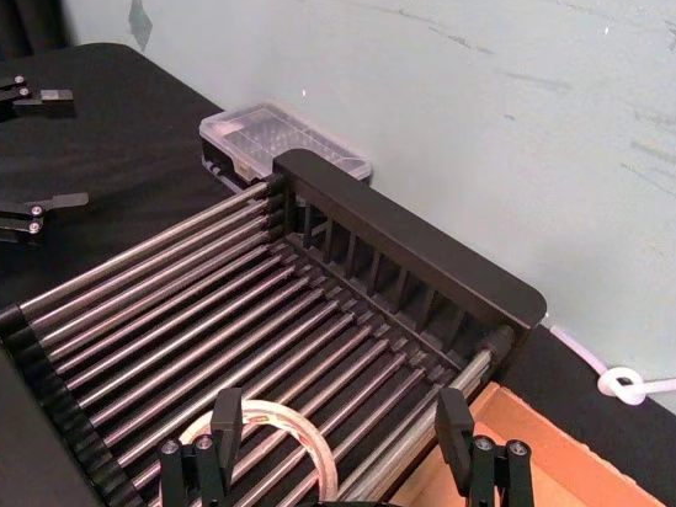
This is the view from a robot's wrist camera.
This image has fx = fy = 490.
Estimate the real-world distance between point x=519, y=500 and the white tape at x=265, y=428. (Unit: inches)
7.4 inches.
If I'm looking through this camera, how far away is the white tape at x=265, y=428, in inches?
11.7 inches.
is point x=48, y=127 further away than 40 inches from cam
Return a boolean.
False
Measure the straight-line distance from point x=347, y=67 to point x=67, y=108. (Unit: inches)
9.0 inches.
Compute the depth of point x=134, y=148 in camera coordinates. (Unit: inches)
21.0 inches.
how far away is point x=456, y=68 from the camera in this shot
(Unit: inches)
13.6 inches.
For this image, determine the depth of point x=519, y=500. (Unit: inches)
5.6 inches.
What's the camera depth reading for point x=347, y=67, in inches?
16.8 inches.
